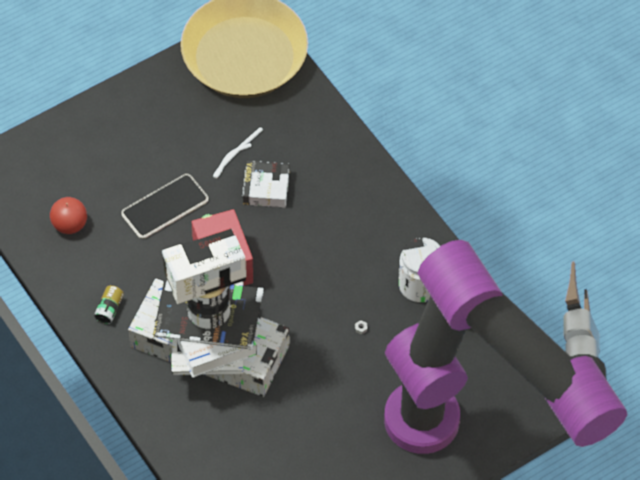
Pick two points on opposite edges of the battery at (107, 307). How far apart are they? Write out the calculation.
Real size: about 6.9 cm
Endpoints: (101, 322), (116, 287)
Size in the image = sqrt((116 - 101)^2 + (322 - 287)^2) = 38 px
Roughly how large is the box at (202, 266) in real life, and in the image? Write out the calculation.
Real size: about 13.8 cm
Endpoints: (166, 278), (242, 253)
Size in the image = sqrt((242 - 166)^2 + (278 - 253)^2) = 80 px
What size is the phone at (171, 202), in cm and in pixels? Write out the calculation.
Real size: about 14.9 cm
Endpoints: (130, 226), (199, 186)
Size in the image = sqrt((199 - 130)^2 + (226 - 186)^2) = 80 px
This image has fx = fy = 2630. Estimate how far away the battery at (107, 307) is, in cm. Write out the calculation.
Depth = focal length * real size / size in the image = 2630 * 6.9 / 38 = 477.6 cm
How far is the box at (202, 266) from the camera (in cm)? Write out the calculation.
Depth = focal length * real size / size in the image = 2630 * 13.8 / 80 = 453.7 cm
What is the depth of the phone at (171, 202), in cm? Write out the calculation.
Depth = focal length * real size / size in the image = 2630 * 14.9 / 80 = 489.8 cm
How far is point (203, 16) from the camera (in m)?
5.02
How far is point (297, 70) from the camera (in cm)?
493.5
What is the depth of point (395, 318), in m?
4.70
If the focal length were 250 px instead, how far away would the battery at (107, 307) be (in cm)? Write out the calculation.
Depth = focal length * real size / size in the image = 250 * 6.9 / 38 = 45.4 cm
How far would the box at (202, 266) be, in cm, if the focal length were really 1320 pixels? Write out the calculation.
Depth = focal length * real size / size in the image = 1320 * 13.8 / 80 = 227.7 cm
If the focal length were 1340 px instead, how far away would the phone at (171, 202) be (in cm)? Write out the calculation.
Depth = focal length * real size / size in the image = 1340 * 14.9 / 80 = 249.6 cm
